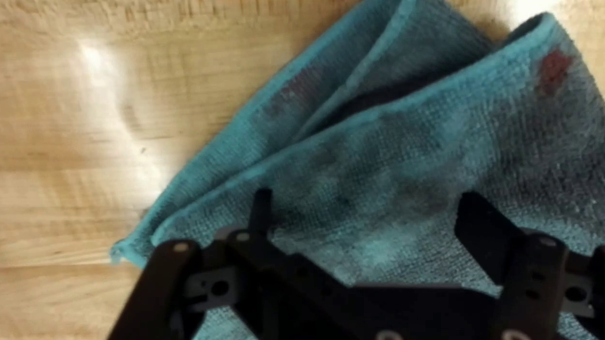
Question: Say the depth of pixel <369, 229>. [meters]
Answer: approx. 0.147m

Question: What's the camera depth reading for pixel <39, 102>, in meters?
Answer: approx. 0.149m

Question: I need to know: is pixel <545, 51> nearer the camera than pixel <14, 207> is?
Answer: yes

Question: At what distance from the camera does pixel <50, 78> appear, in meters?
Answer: approx. 0.145m

